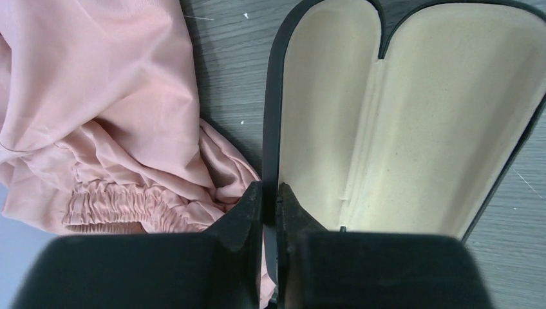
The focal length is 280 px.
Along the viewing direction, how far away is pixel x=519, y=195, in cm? It's about 16.2 cm away.
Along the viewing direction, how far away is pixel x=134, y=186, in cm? I'd say 23.7 cm.
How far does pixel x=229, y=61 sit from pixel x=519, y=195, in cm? My estimate is 19.5 cm.
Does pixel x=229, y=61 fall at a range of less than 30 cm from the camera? Yes
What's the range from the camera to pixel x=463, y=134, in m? Pixel x=463, y=134 sits about 0.148 m away.
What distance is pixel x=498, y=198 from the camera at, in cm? Roughly 16.7 cm from the viewpoint.
